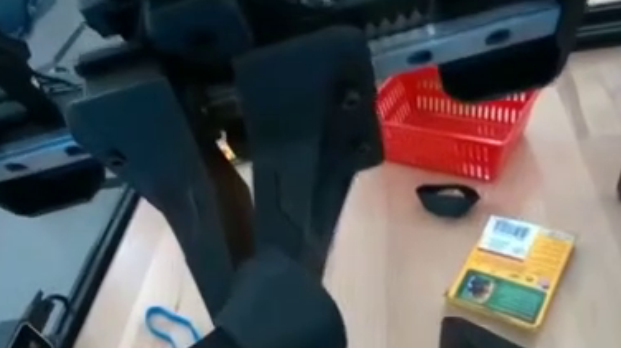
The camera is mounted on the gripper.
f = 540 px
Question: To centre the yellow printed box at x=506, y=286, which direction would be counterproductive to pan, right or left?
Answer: left

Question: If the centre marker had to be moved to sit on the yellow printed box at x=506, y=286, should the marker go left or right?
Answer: right

